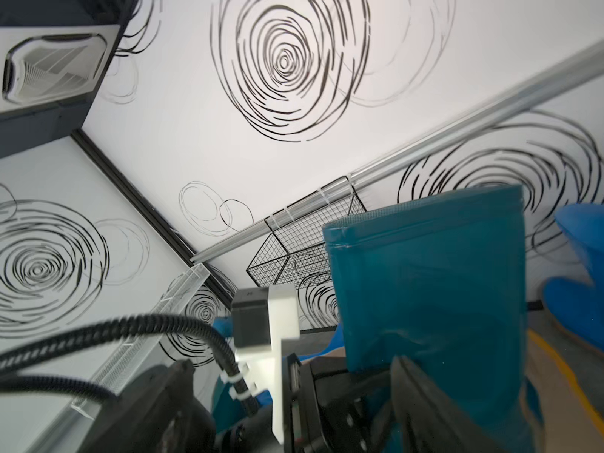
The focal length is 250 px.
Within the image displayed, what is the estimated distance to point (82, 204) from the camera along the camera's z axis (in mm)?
731

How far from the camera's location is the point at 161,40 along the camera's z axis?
53.3 centimetres

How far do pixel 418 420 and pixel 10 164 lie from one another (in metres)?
0.997

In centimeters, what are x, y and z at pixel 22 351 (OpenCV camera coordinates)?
(-11.8, 4.9, 10.2)

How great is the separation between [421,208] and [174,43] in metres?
0.614

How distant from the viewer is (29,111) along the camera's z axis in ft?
1.816

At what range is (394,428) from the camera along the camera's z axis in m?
0.187

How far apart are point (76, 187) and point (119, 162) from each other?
0.441 feet

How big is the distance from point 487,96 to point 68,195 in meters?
1.031

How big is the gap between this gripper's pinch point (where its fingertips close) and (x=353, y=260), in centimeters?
9.1

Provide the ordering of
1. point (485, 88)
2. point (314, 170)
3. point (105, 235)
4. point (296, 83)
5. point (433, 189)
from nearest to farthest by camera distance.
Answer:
point (485, 88), point (296, 83), point (433, 189), point (314, 170), point (105, 235)

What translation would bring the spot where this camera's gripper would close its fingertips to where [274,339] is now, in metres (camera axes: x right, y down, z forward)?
(-0.015, 0.019, 0.071)

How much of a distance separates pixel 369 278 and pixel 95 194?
0.917 metres

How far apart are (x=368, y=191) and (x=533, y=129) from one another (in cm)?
28.8

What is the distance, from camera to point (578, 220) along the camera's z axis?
0.349 metres

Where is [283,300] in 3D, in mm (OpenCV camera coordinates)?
(-12, 45, 163)

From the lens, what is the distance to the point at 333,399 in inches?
6.75

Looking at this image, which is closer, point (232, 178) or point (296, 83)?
point (296, 83)

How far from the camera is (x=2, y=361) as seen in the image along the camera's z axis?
10.1 centimetres

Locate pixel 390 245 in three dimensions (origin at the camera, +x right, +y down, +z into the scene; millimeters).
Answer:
(59, 12, 170)

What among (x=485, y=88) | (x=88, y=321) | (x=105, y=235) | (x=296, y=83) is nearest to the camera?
(x=485, y=88)

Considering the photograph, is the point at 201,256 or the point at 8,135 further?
the point at 201,256

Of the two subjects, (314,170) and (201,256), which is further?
(201,256)

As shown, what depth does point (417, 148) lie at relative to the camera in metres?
0.467

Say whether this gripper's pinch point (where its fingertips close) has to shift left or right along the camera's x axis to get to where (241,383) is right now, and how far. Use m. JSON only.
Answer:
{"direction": "left", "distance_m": 0.040}

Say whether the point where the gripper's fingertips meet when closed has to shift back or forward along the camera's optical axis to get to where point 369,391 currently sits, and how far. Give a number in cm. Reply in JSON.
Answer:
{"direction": "forward", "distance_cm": 8.5}

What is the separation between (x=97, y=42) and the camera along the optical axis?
53.3 cm
